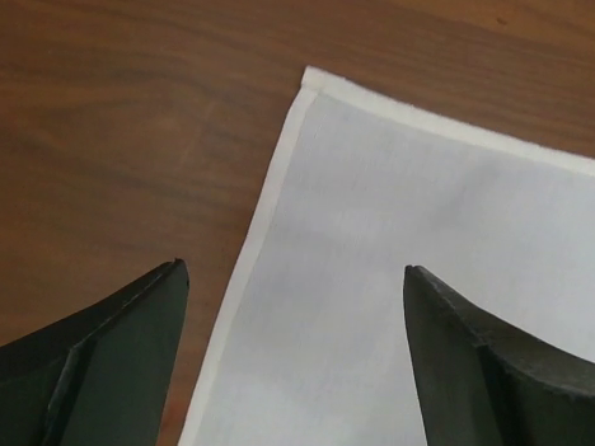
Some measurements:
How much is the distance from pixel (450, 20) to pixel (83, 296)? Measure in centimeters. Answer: 22.7 centimeters
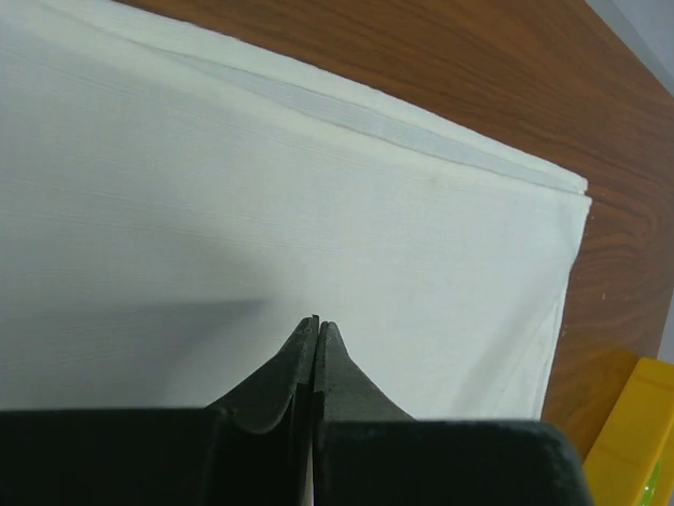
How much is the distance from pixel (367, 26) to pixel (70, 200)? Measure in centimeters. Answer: 12.9 centimeters
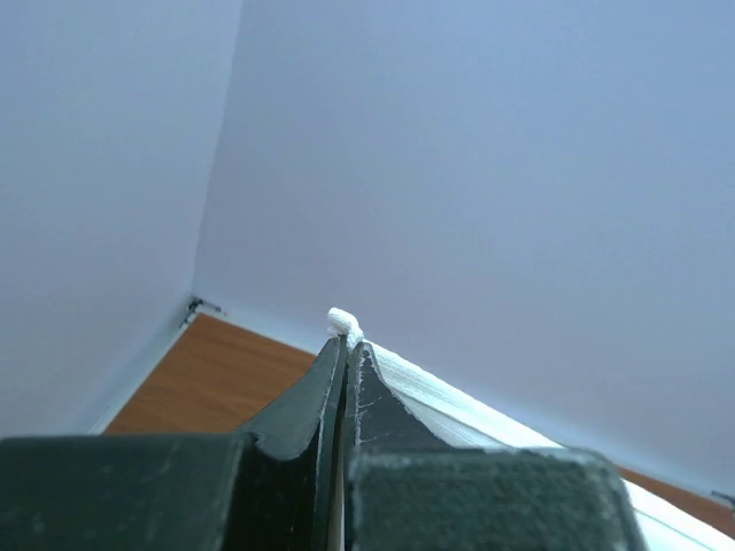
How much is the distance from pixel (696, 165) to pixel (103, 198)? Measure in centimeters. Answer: 74.1 centimeters
